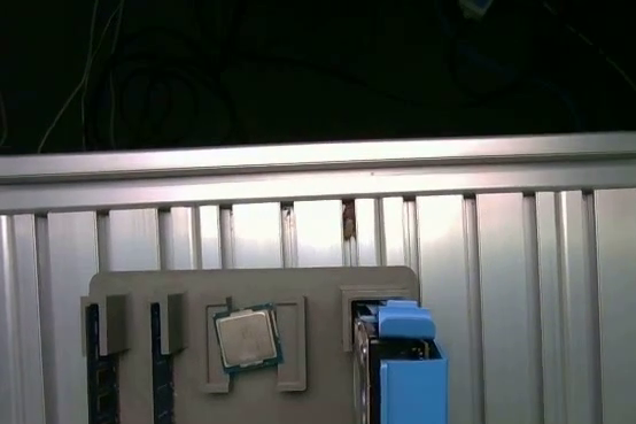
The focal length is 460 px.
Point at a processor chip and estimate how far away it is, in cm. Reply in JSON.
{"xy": [248, 331], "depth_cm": 27.5}
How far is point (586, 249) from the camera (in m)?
0.30
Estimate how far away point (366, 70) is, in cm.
103.0
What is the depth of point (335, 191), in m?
0.30
